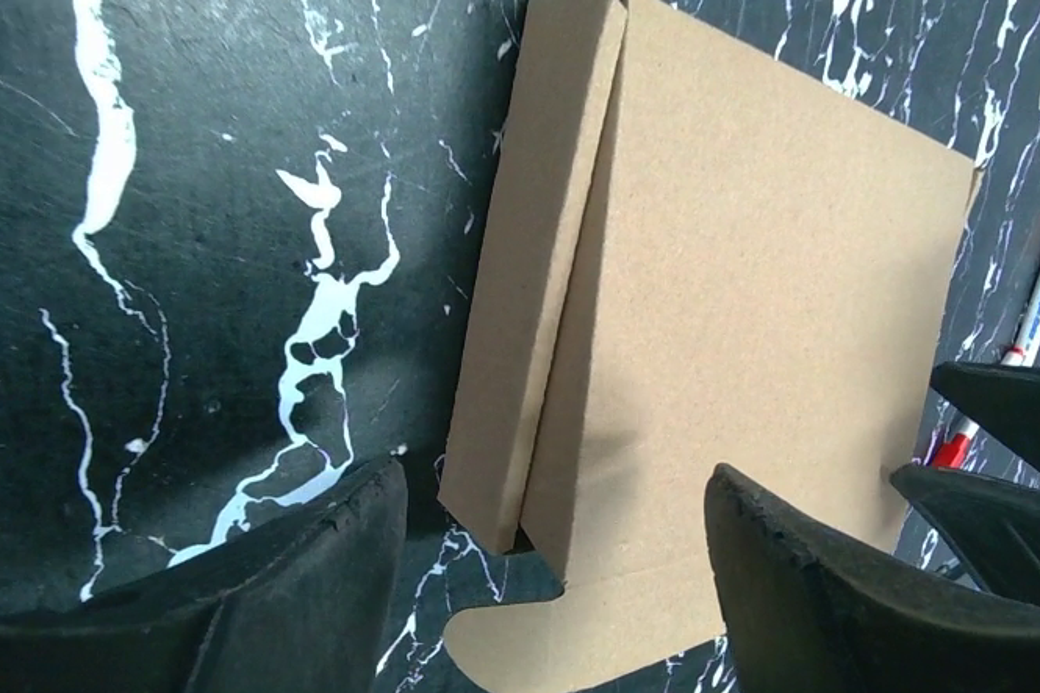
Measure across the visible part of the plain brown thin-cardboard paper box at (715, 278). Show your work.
Real size ≈ 15.8 cm
Endpoints: (640, 667), (759, 51)
Size in pixels = √((759 - 640)² + (667 - 51)²) = 627 px
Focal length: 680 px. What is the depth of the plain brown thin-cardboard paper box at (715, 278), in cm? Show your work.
Depth = focal length · real size / size in pixels = 680 · 15.8 / 627 = 17.1 cm
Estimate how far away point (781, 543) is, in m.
0.093
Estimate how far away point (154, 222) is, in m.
0.127
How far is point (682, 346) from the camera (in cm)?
16.5
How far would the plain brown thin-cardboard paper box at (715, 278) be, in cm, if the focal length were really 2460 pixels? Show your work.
Depth = focal length · real size / size in pixels = 2460 · 15.8 / 627 = 62.0 cm
